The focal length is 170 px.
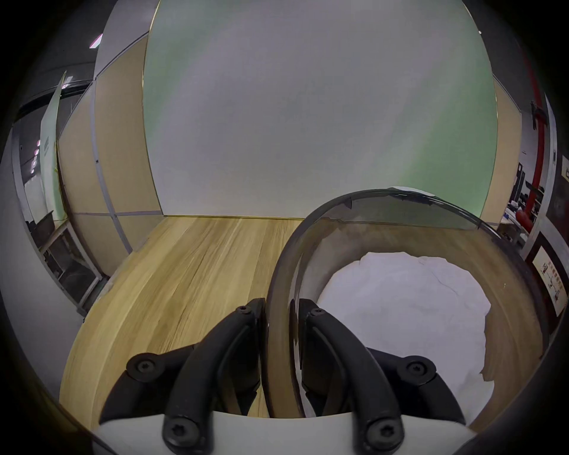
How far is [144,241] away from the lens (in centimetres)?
36.5

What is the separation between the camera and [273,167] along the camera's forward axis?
0.38 m

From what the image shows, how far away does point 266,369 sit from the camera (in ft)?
0.23

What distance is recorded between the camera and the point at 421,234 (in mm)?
226

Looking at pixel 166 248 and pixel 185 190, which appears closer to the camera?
pixel 166 248

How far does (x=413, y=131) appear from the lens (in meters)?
0.28

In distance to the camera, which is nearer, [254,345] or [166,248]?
[254,345]

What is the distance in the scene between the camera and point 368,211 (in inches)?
8.21

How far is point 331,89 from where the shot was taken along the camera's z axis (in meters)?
0.27

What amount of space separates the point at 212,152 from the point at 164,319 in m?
0.37

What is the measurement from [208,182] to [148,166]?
0.23 m

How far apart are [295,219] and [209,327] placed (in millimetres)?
322

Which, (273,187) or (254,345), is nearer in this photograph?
(254,345)

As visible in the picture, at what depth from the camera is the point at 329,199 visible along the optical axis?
40.4 centimetres

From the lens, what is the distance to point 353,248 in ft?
0.74

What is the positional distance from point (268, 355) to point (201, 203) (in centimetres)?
45.1

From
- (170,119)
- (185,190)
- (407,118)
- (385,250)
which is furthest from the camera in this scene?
(185,190)

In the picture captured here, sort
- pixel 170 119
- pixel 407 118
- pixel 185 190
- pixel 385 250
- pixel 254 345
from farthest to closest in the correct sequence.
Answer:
pixel 185 190
pixel 170 119
pixel 407 118
pixel 385 250
pixel 254 345

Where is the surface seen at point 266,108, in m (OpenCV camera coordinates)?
(-0.040, -0.258, 0.304)

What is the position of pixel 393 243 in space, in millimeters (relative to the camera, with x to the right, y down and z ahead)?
(176, 25, 236)

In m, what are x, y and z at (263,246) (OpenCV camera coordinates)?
(-0.047, 0.038, 0.357)

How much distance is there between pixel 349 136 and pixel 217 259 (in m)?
0.39

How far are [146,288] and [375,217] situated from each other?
16.66 inches
